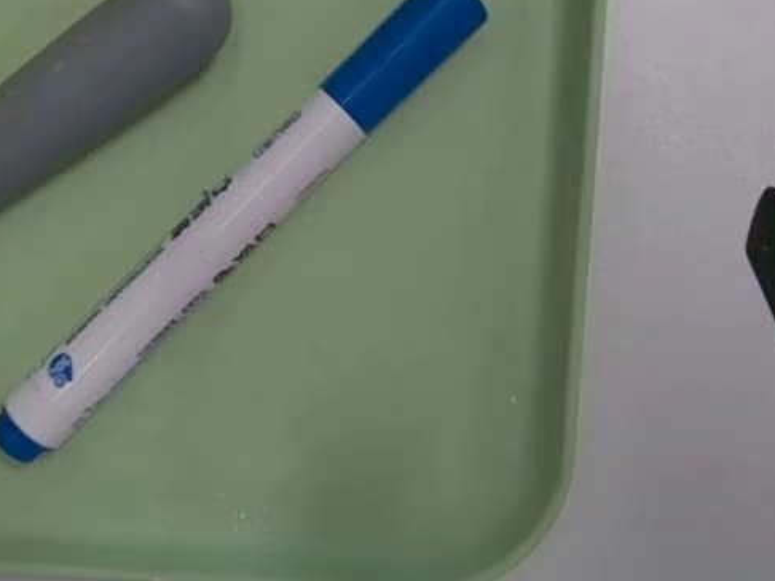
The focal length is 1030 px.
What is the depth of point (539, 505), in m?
0.243
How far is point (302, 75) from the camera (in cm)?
24.0
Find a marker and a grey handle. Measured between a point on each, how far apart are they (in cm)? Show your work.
Marker: at (439, 11), depth ≈ 22.5 cm
Grey handle: at (128, 56), depth ≈ 22.3 cm
Gap in the image plane ≈ 6.8 cm
Depth gap = 22.5 - 22.3 = 0.2 cm
Distance = √(gap in the image plane² + depth gap²) = √(6.8² + 0.2²) = 6.8 cm
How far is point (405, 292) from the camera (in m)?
0.242
